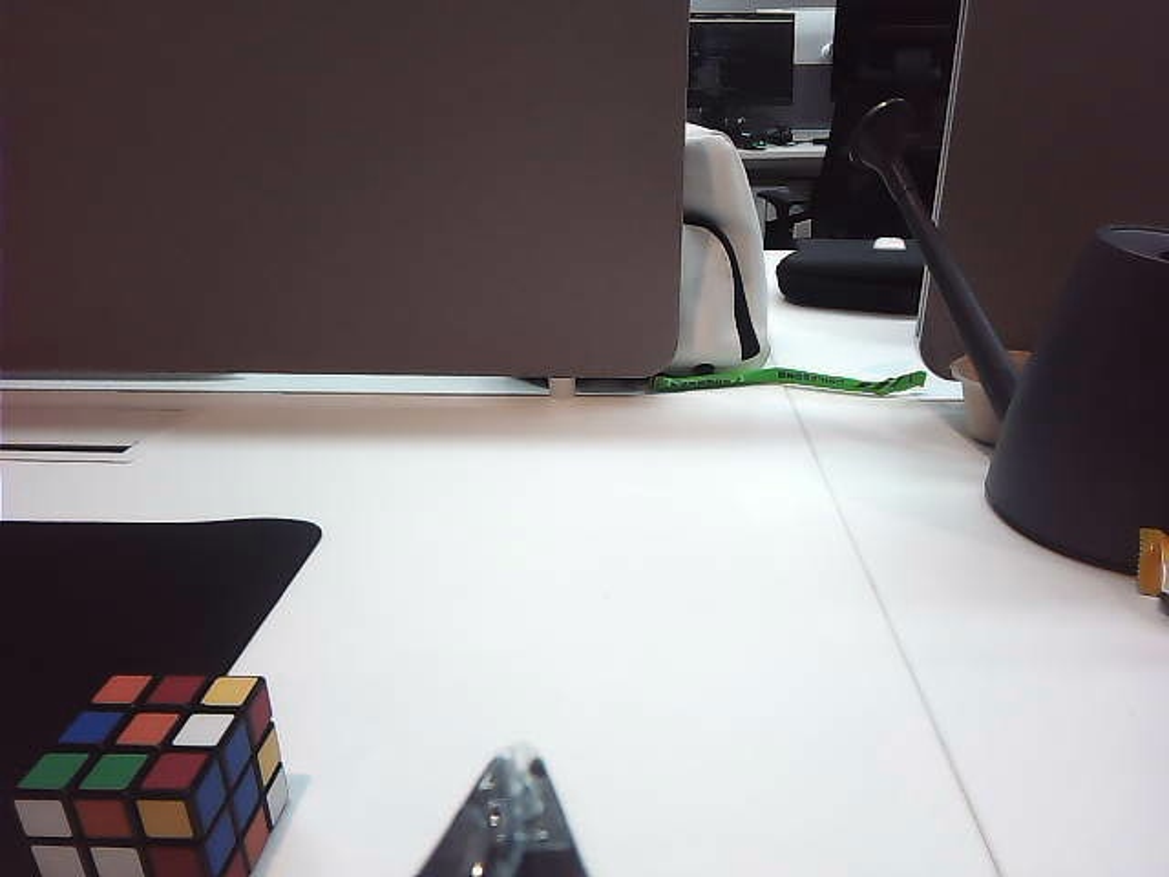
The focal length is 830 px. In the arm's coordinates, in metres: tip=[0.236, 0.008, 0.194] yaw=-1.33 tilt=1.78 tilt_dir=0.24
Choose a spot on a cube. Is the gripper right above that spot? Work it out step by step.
Cube: pixel (156, 777)
Where the gripper would land: below the picture
Offset right in the picture ≈ -0.131 m
Offset up in the picture ≈ 0.125 m
Picture right, in the arm's axes = (cos(yaw), sin(yaw)) = (cos(-1.33), sin(-1.33)) = (0.238, -0.971)
Picture up, in the arm's axes = (-sin(yaw), cos(yaw)) = (0.971, 0.238)
Move = offset right × picture right + offset up × picture up = -0.131 × (0.238, -0.971) + 0.125 × (0.971, 0.238) = (0.090, 0.157) m
Target = tip + move = (0.236, 0.008) + (0.090, 0.157) = (0.326, 0.165) m
Distance to move = √(0.090² + 0.157²) = 0.181 m
Lined up (within 0.02 m)? 0.181 ≥ 0.02, so no
